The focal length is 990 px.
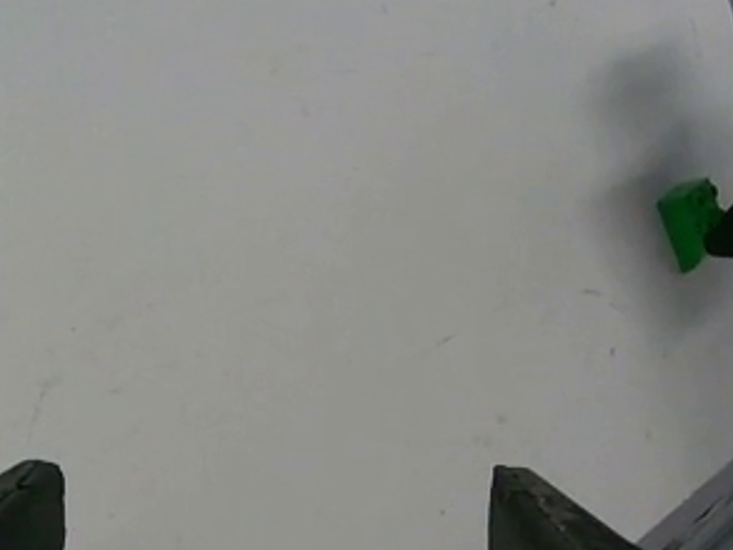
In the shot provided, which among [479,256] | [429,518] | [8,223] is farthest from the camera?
[479,256]

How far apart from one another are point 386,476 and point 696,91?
1.174ft

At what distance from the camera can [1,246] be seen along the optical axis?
1.124ft

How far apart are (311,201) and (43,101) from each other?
12.4cm

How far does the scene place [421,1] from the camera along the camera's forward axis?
500 mm

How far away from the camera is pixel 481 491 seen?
0.48m

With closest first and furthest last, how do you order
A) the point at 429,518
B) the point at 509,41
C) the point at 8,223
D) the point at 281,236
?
the point at 8,223
the point at 281,236
the point at 429,518
the point at 509,41

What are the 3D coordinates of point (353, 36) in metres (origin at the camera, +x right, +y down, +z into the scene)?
(-0.006, -0.109, 0.468)

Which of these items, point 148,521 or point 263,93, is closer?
point 148,521

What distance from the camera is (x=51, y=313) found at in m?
0.35

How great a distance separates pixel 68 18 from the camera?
374mm

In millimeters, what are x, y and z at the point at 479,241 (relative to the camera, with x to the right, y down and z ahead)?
(56, -16, 502)

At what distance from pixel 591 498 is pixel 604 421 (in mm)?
44

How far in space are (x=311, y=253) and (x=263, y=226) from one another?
0.03 meters

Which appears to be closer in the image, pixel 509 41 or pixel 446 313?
pixel 446 313

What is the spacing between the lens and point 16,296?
1.126ft

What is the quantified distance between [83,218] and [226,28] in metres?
0.11

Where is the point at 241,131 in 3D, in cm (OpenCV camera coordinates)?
(-5.3, -6.0, 41.7)

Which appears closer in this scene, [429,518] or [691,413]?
[429,518]

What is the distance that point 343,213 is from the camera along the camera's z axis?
1.467 ft

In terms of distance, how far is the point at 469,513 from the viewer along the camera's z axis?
470 mm

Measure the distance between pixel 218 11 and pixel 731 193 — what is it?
392mm

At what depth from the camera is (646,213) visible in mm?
599
